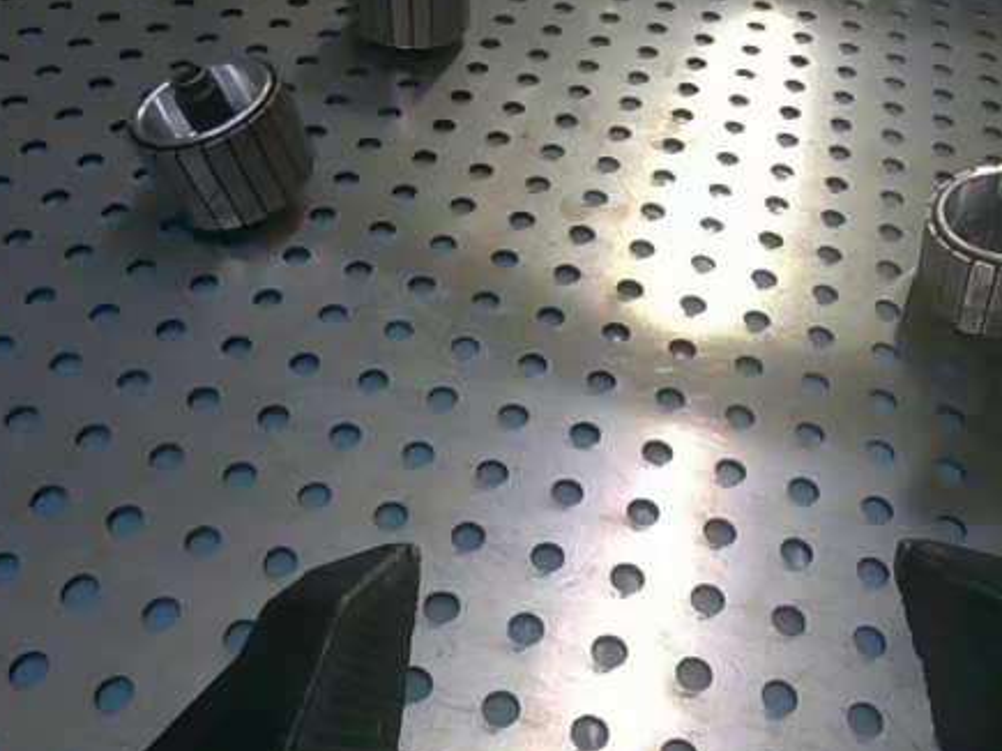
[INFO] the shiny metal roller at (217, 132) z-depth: 184 millimetres.
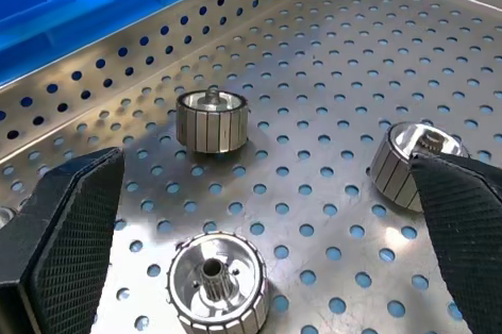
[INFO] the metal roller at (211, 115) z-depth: 192 millimetres.
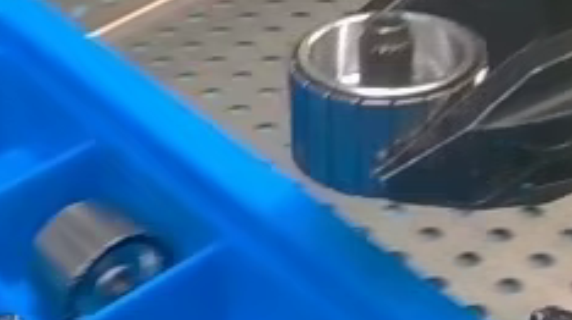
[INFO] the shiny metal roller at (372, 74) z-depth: 167 millimetres.
